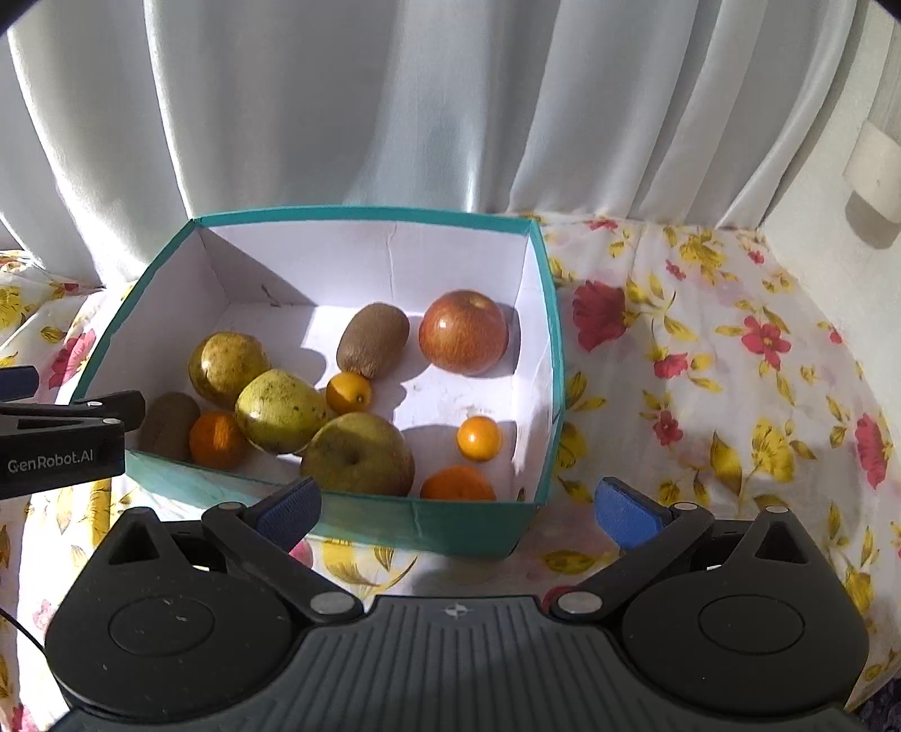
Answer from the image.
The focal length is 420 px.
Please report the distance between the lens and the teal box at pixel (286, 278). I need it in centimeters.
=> 33.3 cm
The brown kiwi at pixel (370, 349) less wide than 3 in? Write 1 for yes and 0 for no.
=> 1
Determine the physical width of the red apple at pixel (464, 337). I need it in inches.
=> 2.5 in
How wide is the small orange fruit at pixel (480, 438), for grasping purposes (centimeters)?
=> 3.0 cm
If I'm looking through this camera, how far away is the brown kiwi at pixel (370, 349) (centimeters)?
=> 29.2 cm
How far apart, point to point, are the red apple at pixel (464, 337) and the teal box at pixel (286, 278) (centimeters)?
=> 17.1 cm
